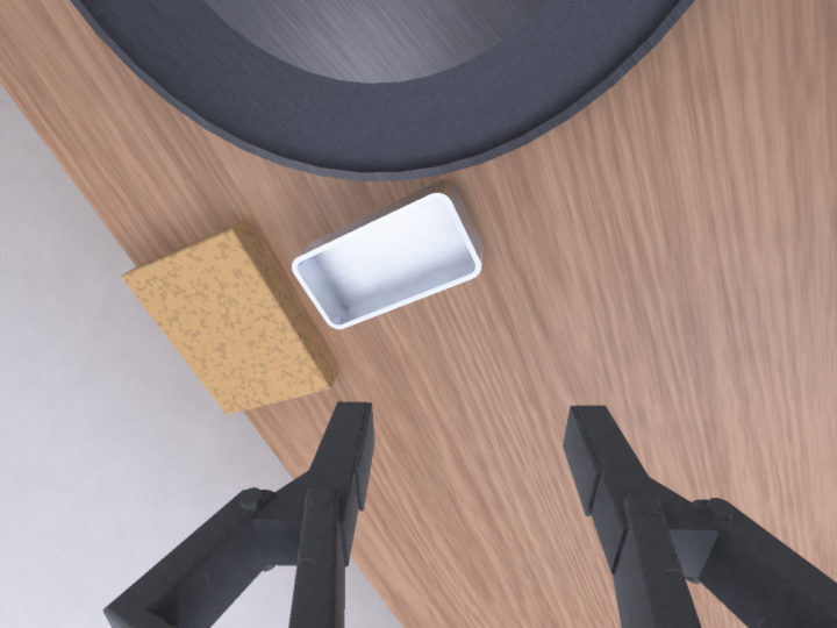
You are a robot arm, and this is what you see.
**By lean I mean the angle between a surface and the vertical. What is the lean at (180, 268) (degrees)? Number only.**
90

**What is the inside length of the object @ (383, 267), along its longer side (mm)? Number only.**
77

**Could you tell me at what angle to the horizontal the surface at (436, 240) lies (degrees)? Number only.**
0

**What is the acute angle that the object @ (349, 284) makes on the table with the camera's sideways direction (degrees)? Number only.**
28

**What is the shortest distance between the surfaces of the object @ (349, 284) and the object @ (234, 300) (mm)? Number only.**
21

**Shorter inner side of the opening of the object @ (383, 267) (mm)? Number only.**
36

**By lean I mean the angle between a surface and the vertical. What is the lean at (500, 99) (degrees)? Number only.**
62

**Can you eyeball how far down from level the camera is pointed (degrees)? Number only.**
58

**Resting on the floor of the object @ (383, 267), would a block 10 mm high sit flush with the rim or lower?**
yes

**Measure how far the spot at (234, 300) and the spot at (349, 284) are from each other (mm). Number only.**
60

